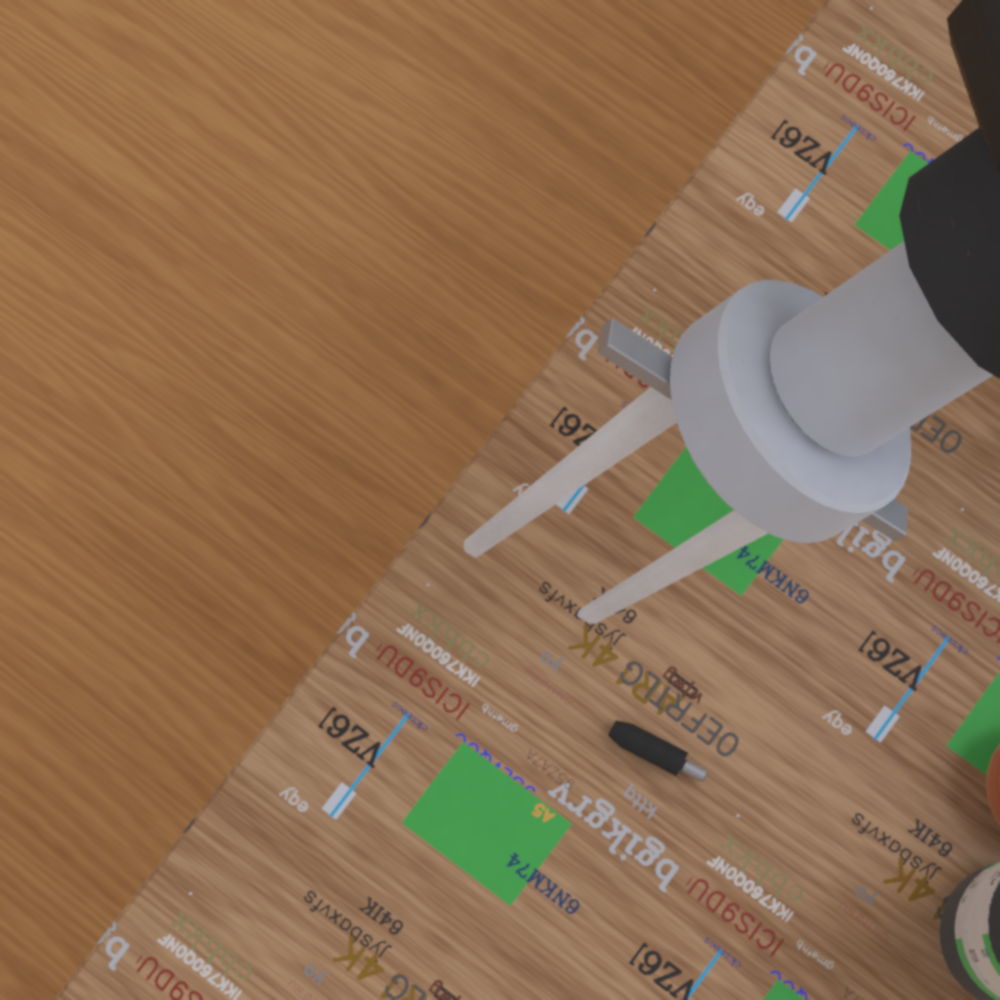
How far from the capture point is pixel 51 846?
1.709 metres

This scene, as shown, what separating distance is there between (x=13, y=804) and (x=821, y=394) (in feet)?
3.596

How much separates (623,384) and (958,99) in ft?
0.645

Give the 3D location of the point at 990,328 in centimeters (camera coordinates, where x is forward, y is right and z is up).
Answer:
(68.0, 13.4, 4.7)

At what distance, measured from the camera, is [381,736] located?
104.3 centimetres

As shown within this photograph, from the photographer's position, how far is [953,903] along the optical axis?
1.002m

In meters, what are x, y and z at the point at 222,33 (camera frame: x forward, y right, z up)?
(1.826, -0.204, 0.343)

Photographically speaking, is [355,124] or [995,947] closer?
[995,947]

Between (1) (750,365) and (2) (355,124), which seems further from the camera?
(2) (355,124)

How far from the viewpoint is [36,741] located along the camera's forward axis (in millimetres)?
1723

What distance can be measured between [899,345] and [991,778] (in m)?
0.337

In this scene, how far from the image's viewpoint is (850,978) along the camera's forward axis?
1019 mm

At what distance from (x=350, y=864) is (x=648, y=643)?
6.11 inches

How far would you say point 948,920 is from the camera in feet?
3.290

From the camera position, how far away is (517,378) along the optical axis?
5.805ft

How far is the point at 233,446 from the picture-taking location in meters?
1.763

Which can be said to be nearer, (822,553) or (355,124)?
(822,553)
